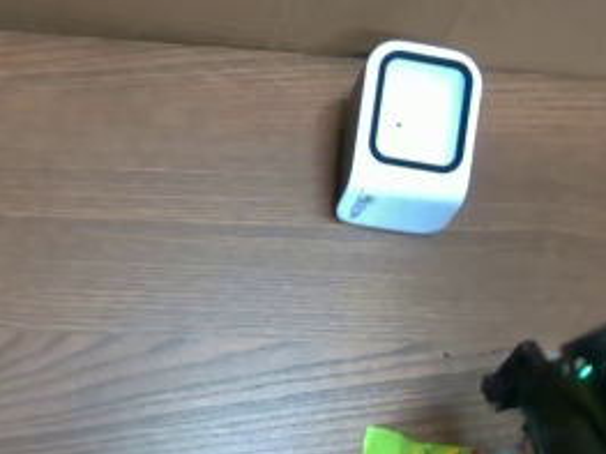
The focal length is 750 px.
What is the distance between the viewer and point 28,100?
1.915ft

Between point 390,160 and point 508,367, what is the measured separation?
0.18 m

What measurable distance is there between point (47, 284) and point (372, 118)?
0.27 m

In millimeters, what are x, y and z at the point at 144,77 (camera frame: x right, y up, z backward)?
(-132, 122, -616)

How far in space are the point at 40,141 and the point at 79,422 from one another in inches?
8.70

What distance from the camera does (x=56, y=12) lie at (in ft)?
1.98

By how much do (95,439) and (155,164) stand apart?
21.7 cm

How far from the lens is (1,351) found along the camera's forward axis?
0.50 metres

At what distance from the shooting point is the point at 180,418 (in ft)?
1.69

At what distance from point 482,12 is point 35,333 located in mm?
435

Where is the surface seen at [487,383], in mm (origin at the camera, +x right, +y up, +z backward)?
(109, -95, -457)

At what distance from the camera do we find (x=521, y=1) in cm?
63.3

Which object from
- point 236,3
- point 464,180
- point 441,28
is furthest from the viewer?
point 441,28

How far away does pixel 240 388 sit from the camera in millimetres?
534

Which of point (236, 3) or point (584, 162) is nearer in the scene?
point (236, 3)

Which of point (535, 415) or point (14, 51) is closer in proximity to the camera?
point (535, 415)

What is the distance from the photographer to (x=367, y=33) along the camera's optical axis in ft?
2.15

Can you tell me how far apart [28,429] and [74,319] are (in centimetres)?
8.4

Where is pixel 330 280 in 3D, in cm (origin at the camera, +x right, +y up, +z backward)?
(2.0, -4.2, -58.5)

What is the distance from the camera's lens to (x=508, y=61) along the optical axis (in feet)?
2.30

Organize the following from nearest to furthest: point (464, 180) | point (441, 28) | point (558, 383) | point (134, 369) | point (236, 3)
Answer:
point (558, 383)
point (134, 369)
point (464, 180)
point (236, 3)
point (441, 28)

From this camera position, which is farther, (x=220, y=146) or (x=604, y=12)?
(x=604, y=12)

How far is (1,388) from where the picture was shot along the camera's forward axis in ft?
1.61
